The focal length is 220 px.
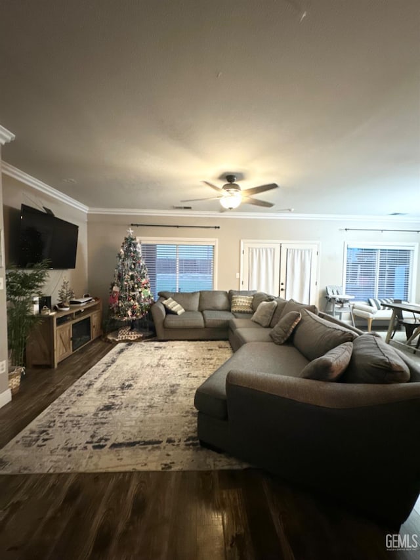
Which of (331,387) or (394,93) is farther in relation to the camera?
(394,93)

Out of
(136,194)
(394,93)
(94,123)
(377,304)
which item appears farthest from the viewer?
(377,304)

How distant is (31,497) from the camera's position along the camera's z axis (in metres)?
1.35

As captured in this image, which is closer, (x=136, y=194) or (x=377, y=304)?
(x=136, y=194)

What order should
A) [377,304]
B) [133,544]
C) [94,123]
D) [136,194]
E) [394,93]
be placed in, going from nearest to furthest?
[133,544], [394,93], [94,123], [136,194], [377,304]

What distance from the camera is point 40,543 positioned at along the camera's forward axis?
112 cm

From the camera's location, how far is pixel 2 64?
1.43m

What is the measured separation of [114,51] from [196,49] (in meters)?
0.50

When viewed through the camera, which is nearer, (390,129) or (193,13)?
(193,13)

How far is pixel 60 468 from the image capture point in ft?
5.07

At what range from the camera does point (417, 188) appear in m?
3.48

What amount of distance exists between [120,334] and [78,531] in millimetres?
3398

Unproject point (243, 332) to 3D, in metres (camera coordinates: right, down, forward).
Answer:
(0.50, 0.78, 3.28)

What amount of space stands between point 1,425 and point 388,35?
3.96 m

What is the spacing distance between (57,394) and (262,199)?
428 centimetres

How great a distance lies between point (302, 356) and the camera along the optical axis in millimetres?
2357

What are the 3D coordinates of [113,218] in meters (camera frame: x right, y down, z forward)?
(-2.30, -1.47, 5.27)

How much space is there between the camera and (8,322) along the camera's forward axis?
2.61 meters

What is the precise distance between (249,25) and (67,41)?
1046mm

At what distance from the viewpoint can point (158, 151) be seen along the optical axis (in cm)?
251

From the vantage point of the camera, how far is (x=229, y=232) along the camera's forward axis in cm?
551

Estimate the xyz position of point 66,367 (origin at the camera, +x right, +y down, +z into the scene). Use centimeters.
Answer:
(-201, 123, 312)

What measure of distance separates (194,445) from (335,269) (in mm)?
5414
